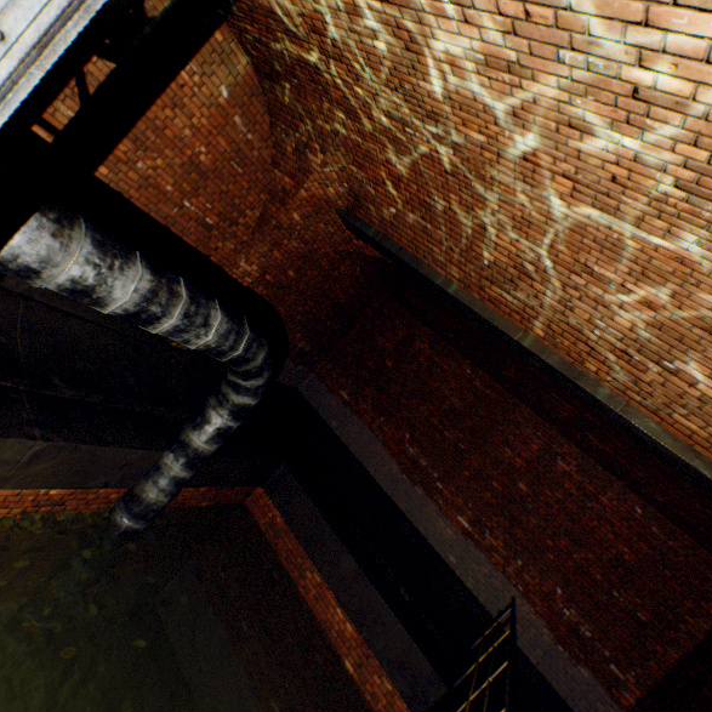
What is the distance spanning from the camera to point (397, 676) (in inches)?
252

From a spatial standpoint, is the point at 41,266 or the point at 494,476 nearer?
the point at 41,266

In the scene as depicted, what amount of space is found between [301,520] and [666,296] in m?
6.98

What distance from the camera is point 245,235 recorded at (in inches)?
267

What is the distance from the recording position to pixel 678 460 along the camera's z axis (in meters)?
3.92

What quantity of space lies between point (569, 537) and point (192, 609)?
7.88 metres

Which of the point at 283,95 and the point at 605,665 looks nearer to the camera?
the point at 283,95

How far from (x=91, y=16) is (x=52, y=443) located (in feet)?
15.0

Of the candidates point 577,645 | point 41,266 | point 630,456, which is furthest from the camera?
point 577,645

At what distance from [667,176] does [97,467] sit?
19.7 ft

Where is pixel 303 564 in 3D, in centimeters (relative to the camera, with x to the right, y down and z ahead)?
(-102, 400, 754)

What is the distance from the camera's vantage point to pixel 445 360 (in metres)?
9.96

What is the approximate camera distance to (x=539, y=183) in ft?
9.35

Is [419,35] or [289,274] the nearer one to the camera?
[419,35]

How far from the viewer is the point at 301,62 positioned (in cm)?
402

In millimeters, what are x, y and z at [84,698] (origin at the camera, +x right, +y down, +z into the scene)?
(-4725, 5921, 6752)

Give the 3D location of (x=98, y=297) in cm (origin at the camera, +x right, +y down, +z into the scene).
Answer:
(-208, -48, 307)

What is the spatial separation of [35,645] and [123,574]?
55.4 inches

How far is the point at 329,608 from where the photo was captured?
282 inches

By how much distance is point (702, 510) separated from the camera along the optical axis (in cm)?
638

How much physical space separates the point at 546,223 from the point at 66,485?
586 cm

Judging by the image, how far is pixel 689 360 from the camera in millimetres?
3113

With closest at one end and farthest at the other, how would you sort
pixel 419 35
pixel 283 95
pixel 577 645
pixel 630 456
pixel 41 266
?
1. pixel 419 35
2. pixel 41 266
3. pixel 283 95
4. pixel 630 456
5. pixel 577 645
